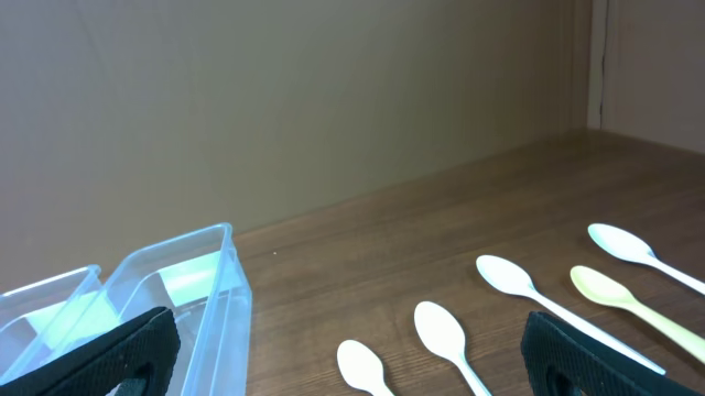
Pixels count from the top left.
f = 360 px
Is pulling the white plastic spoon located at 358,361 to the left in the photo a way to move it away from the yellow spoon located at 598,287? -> yes
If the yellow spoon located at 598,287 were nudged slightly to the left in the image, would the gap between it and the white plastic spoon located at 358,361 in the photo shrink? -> yes
